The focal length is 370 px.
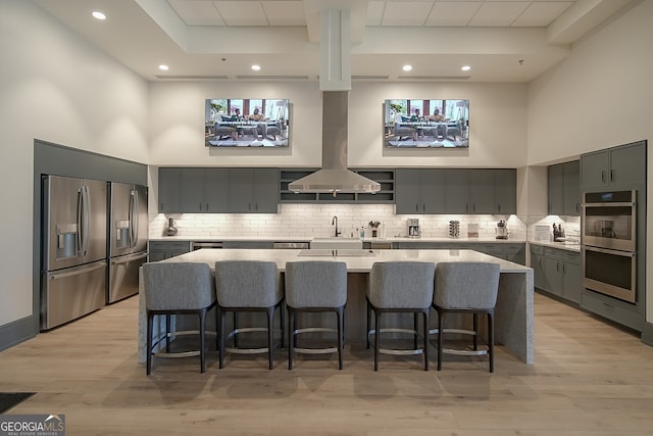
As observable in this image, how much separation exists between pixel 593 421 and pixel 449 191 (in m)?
4.81

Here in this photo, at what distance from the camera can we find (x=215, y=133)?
256 inches

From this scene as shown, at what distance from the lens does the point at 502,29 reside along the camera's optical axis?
5.26 m

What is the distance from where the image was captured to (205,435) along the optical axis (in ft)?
7.38

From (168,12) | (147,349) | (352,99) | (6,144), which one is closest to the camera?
(147,349)

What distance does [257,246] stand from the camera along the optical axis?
653 centimetres

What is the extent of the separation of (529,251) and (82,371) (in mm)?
6508

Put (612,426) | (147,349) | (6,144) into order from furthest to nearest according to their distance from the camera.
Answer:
(6,144) > (147,349) > (612,426)

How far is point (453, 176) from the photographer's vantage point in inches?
270

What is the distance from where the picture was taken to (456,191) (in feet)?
22.5

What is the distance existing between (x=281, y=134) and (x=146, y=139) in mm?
2340

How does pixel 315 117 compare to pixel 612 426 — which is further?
pixel 315 117

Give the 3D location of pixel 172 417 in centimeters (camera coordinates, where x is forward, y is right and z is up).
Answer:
(245, -101, -131)

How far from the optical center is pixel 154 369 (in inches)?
126

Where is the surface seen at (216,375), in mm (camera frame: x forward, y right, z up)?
(3082, -904, -1296)

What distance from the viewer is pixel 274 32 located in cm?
527

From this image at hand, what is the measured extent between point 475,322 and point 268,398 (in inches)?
80.4

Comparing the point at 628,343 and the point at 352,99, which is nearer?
the point at 628,343

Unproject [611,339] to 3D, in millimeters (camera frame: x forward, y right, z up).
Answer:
(4035, 3079, -1311)

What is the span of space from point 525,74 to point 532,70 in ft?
0.46

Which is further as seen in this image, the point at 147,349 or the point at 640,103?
the point at 640,103

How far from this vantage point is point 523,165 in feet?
21.4

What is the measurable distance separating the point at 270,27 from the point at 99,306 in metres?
4.54
